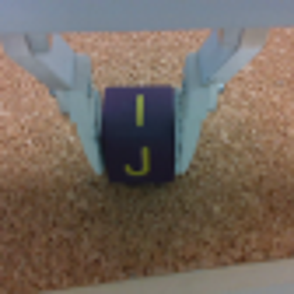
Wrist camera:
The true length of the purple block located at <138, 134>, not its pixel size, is 4.9 centimetres.
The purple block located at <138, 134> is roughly 3.3 centimetres across.
